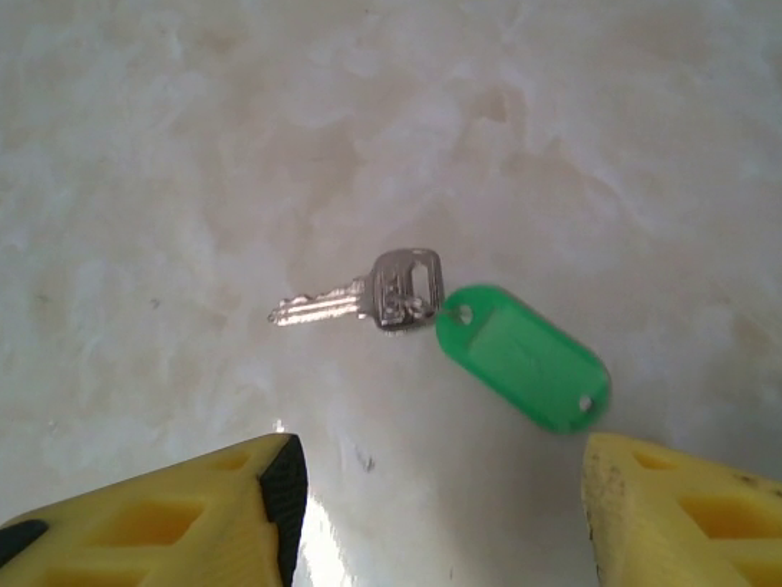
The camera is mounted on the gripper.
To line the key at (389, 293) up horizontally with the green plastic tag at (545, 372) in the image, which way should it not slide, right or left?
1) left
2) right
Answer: 1)
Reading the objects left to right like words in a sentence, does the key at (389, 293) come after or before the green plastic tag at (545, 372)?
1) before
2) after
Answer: 1)
